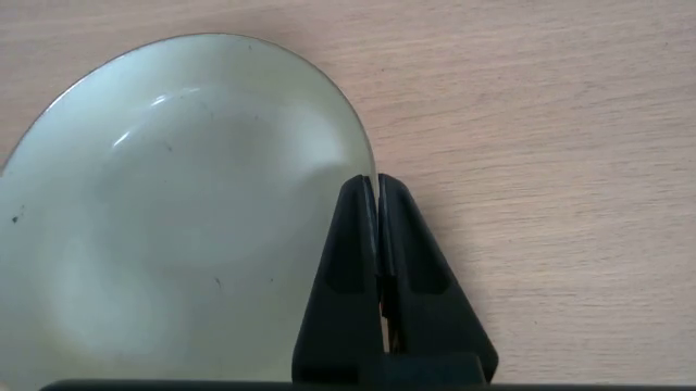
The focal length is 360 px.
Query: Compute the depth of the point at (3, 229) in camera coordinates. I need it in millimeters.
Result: About 157 mm from the camera.
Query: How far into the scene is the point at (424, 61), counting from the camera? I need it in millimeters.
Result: 196 mm.
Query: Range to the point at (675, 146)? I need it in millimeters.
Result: It's roughly 160 mm from the lens.
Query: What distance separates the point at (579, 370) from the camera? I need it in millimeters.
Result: The camera is 130 mm from the point at (579, 370).
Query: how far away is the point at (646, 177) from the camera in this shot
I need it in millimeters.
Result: Maybe 156 mm.
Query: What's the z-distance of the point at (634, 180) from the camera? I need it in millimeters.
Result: Approximately 156 mm.
